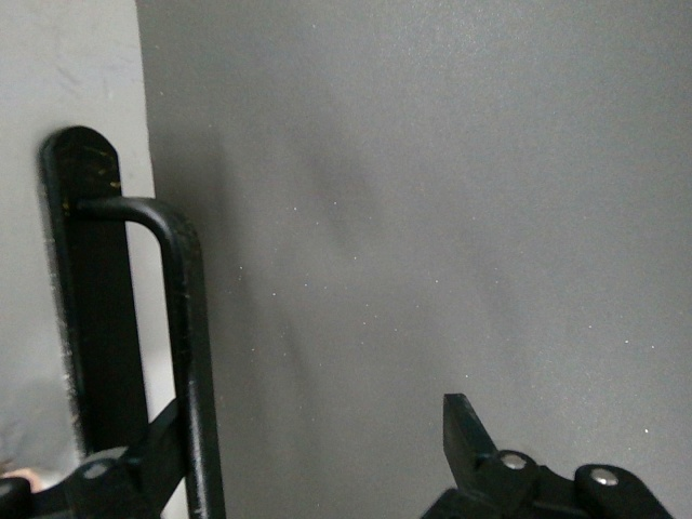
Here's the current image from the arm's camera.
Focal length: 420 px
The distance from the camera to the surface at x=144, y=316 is 0.17 m.
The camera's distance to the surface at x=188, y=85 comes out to 0.27 m.
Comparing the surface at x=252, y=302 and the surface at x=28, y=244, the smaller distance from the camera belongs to the surface at x=28, y=244.
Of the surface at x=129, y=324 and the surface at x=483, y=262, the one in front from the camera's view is the surface at x=129, y=324.
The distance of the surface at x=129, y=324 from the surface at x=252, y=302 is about 0.13 m.
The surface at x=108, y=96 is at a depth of 0.15 m.
